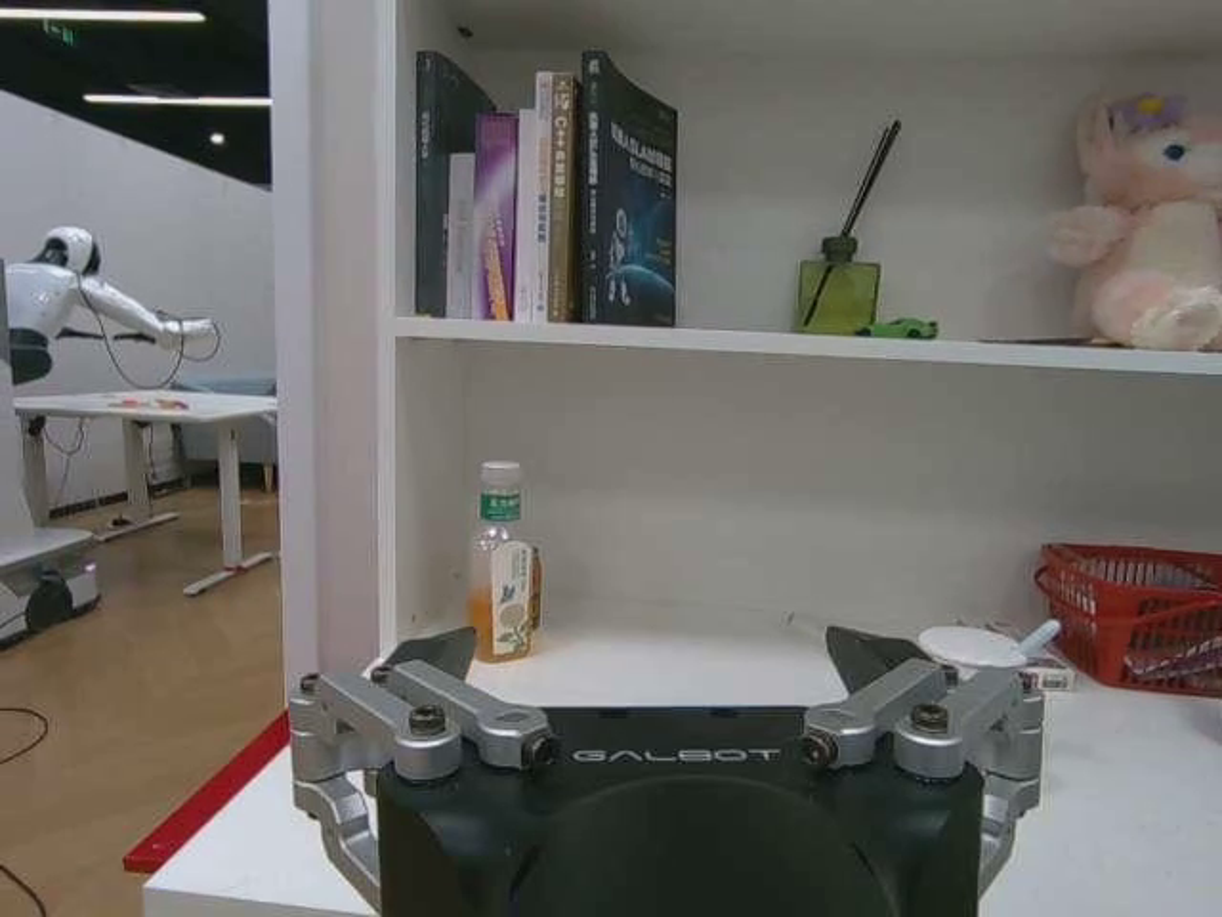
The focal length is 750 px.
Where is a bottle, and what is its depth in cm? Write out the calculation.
Location: (503, 577)
Edges: (503, 461), (503, 660)
Size in the image = 660 - 461 = 199 px
Physical size ≈ 20.4 cm
Distance = focal length × physical size / size in the image = 750 × 20.4 / 199 = 76.9 cm
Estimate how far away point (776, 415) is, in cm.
92.4
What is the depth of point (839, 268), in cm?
85.2
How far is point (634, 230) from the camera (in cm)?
79.8
